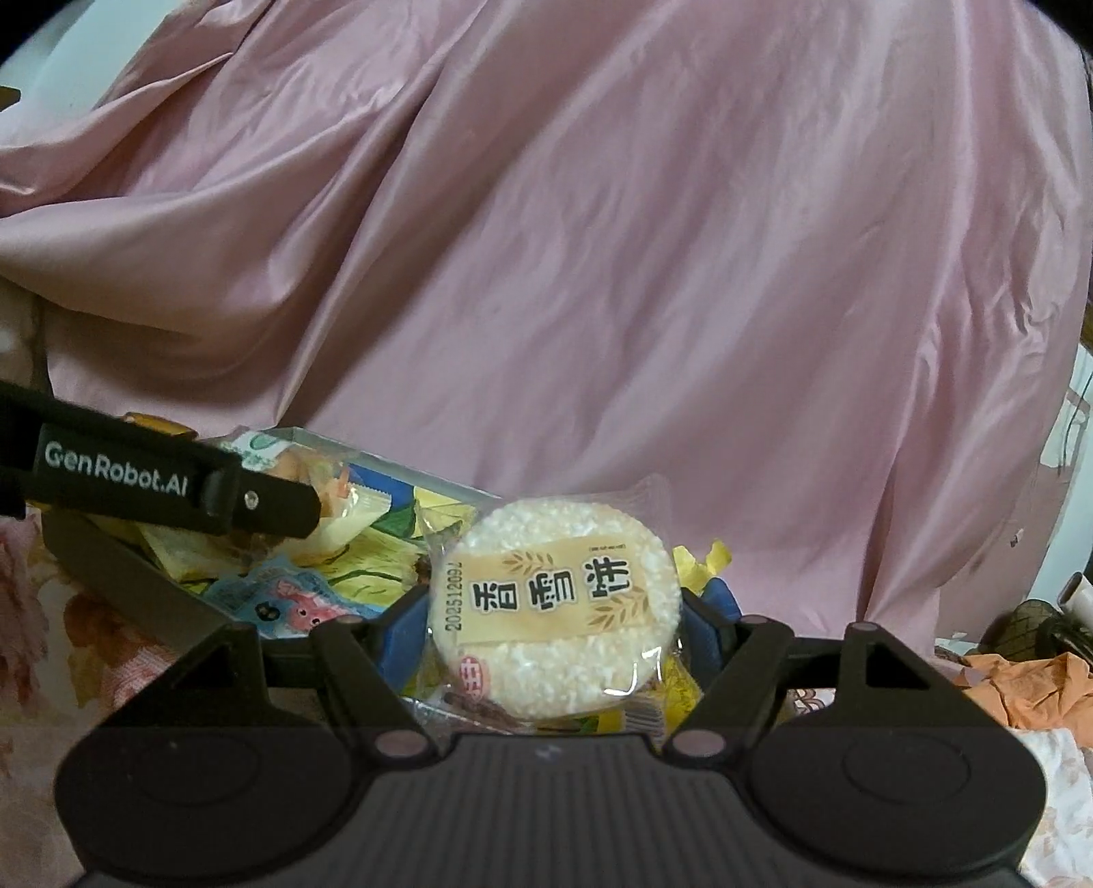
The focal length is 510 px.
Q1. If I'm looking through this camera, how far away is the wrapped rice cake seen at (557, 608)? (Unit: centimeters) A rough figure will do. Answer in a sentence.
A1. Seen from the camera, the wrapped rice cake seen at (557, 608) lies at a depth of 12 cm.

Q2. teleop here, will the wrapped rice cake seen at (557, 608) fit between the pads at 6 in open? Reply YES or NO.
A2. YES

